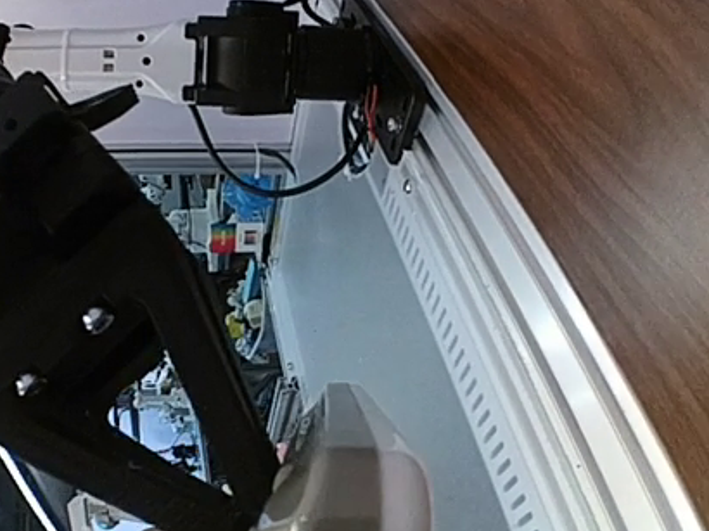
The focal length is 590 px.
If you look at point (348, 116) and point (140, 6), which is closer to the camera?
point (348, 116)

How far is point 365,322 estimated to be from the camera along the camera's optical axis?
52.6cm

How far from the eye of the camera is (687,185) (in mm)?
192

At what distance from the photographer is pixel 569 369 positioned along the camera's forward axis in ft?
0.87

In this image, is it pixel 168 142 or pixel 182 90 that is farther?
pixel 168 142

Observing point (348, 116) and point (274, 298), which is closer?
point (348, 116)

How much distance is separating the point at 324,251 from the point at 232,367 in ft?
1.73

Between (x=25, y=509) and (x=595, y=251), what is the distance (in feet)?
19.48

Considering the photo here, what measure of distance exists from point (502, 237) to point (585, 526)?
0.16 m

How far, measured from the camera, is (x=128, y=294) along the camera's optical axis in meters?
0.11

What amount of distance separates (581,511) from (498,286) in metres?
0.13

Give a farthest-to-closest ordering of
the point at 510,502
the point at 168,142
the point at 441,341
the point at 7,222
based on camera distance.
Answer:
the point at 168,142 > the point at 441,341 > the point at 510,502 > the point at 7,222

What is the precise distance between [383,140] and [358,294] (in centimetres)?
15.7

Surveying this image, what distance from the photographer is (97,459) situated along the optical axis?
0.11 metres

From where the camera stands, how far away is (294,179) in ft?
2.50

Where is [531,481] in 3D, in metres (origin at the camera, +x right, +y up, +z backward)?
(0.094, -0.114, -0.286)

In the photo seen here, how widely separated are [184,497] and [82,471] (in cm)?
2.2

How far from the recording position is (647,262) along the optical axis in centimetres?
21.5

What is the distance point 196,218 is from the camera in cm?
134.4

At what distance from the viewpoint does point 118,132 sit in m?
0.69

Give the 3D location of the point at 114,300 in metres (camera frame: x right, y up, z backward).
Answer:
(-0.049, -0.008, -0.114)

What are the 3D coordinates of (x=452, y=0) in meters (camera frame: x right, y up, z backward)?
(0.065, 0.169, -0.348)

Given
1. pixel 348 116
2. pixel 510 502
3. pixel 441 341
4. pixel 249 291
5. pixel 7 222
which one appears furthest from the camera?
pixel 249 291
